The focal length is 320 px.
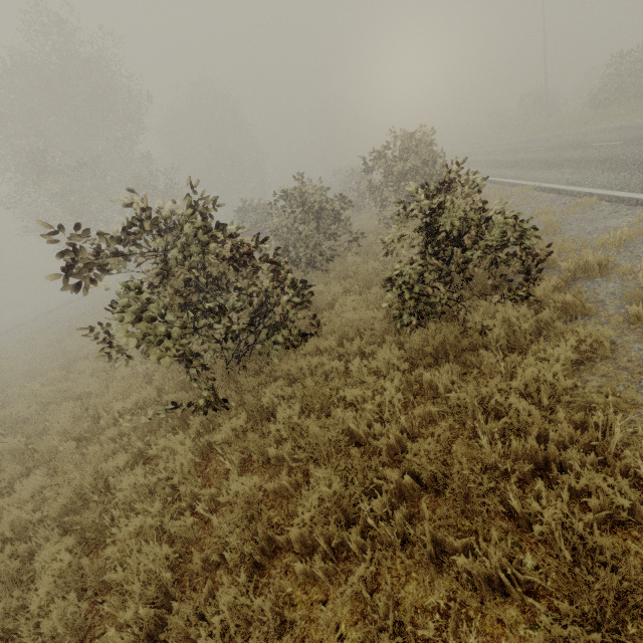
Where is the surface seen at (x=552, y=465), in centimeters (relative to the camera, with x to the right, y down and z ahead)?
(208, 130, 289)

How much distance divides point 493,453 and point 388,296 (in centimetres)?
294

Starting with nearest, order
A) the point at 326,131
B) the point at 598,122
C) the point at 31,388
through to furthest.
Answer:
the point at 31,388 < the point at 598,122 < the point at 326,131

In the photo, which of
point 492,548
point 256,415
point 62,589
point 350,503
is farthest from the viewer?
point 256,415

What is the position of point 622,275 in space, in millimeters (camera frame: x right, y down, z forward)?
(4793, -728, 5121)

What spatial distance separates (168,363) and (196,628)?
2814mm

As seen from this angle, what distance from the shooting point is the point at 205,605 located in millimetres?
2936

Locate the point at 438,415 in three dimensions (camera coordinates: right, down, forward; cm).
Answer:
(146, 117, 402)

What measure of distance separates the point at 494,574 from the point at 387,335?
3854mm

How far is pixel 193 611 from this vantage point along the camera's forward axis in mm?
2930

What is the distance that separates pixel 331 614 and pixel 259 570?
0.90 meters

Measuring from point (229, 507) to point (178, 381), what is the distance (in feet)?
13.7

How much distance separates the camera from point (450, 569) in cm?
267

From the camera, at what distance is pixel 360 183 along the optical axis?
21.4 meters

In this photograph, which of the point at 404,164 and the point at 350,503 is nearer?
the point at 350,503

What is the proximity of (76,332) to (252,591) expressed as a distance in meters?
20.1

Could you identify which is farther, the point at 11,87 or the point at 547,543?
the point at 11,87

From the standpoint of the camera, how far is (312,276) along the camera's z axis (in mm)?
10891

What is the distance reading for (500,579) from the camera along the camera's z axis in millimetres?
2439

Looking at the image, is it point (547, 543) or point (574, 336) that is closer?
point (547, 543)

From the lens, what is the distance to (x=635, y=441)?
3.01m

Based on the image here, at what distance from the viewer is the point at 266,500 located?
12.9 feet
